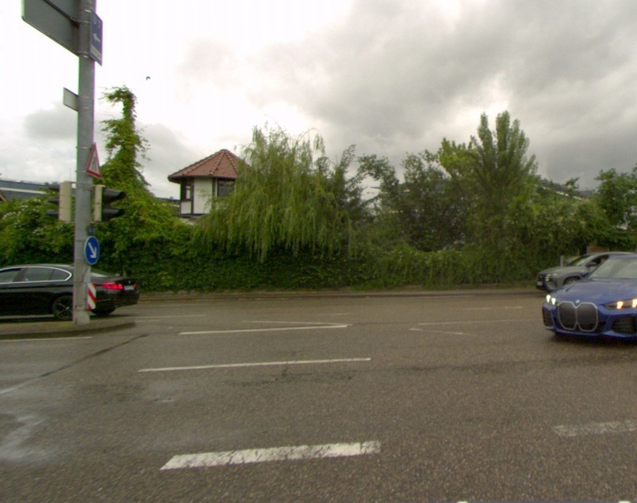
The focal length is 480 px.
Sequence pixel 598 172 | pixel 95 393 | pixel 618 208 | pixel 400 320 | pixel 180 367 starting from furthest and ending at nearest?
1. pixel 598 172
2. pixel 618 208
3. pixel 400 320
4. pixel 180 367
5. pixel 95 393

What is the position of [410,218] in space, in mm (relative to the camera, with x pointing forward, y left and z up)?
(25676, -5099, 1788)

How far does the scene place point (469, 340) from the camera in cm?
818

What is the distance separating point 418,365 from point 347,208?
16.0 metres

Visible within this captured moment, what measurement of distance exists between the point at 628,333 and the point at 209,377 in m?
6.27

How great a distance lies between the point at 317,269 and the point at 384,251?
10.2ft

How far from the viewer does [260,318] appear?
553 inches

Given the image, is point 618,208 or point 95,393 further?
point 618,208

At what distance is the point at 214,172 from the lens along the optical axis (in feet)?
95.5

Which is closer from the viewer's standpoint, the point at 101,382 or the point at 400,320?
the point at 101,382

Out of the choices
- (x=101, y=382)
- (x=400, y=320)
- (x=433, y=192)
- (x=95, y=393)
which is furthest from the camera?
(x=433, y=192)

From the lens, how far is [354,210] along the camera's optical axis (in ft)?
74.4

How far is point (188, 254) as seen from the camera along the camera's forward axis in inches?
944

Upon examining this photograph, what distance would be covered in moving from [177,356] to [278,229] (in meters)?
13.2

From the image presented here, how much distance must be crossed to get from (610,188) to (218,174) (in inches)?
817

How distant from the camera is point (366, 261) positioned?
22.4 meters

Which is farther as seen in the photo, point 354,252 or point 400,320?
point 354,252

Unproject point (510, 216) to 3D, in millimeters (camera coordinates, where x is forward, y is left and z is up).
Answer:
(19397, -8281, 1563)

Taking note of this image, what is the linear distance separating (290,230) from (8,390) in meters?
14.1

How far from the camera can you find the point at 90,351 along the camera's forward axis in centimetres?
989

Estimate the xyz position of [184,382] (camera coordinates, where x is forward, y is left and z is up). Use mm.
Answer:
(6943, 1579, -1694)

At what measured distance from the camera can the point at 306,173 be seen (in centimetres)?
2255

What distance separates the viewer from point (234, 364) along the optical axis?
25.7 ft
